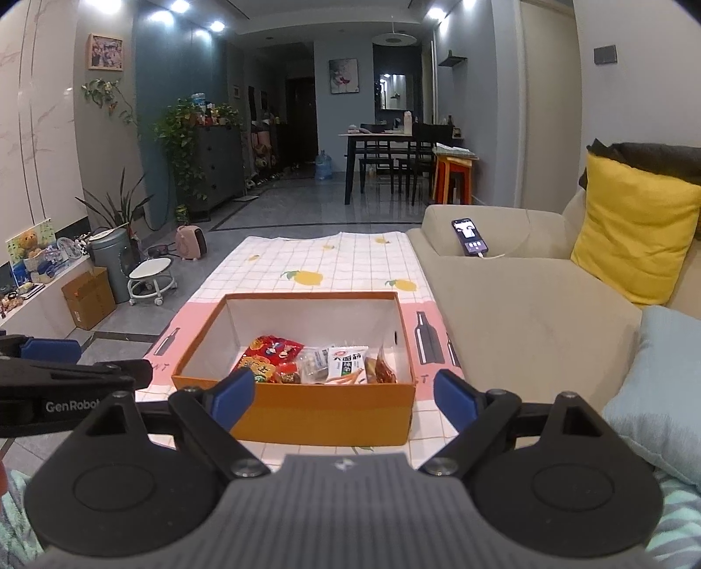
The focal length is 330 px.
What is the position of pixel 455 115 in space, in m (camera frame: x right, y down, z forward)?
(1.167, -1.942, 2.999)

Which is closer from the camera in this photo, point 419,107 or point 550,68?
point 550,68

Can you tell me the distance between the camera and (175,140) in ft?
8.075

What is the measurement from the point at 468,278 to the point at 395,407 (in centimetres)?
55.5

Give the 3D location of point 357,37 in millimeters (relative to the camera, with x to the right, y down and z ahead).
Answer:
(161, -3967, 3875)

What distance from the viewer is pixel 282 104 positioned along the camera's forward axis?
527.8cm

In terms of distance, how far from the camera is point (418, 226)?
2.606 m

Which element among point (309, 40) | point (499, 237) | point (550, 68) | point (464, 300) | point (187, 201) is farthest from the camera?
point (309, 40)

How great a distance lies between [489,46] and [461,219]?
2047 mm

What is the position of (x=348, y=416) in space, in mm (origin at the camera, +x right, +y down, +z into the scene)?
(3, 140, 364)

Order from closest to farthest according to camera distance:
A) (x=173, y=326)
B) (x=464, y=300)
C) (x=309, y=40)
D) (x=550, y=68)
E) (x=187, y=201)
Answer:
(x=173, y=326)
(x=464, y=300)
(x=550, y=68)
(x=187, y=201)
(x=309, y=40)

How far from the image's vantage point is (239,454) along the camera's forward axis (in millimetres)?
60

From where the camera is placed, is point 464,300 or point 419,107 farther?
point 419,107

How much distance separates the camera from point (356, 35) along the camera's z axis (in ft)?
12.554

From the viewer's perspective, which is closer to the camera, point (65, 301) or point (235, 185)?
point (65, 301)

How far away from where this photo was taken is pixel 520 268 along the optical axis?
0.843m

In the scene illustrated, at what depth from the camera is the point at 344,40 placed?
3.917 meters

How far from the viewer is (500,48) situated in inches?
68.13

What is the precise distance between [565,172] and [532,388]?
253.2 centimetres

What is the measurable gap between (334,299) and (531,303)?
47.4cm

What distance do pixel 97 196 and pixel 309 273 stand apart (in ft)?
6.396

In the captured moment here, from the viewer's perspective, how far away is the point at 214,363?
0.478 m

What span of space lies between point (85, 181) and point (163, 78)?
1.422 m
